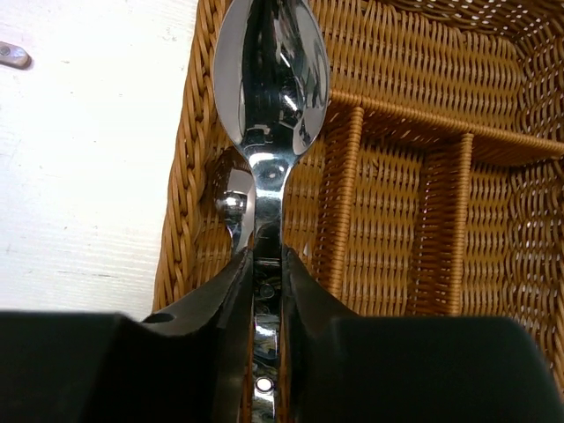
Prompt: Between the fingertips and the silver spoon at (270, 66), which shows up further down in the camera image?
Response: the fingertips

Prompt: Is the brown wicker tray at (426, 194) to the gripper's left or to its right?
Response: right

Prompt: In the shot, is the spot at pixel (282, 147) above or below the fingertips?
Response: above

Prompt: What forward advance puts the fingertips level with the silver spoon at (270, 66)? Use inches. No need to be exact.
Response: 2 in

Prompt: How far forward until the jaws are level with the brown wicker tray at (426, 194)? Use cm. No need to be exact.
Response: 11 cm

